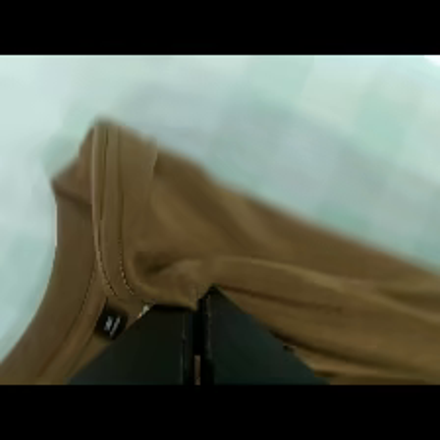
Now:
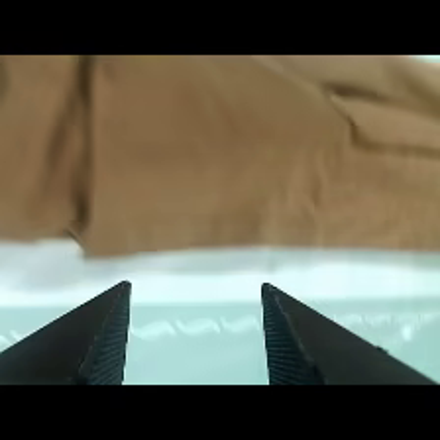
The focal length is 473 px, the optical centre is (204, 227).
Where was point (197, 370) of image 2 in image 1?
out of view
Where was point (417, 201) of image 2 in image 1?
out of view
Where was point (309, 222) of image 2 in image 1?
out of view
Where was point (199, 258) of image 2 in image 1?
out of view
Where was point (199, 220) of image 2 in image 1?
out of view
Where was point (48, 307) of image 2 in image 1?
out of view
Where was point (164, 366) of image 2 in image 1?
out of view
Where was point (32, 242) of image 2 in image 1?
out of view
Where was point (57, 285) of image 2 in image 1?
out of view
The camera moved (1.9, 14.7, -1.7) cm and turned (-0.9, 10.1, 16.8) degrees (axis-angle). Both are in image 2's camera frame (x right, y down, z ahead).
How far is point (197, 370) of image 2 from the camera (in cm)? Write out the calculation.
In image 1: out of view, so can't triangulate
Depth: about 32.7 cm
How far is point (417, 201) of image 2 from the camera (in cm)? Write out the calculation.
In image 1: out of view, so can't triangulate
Depth: about 41.9 cm
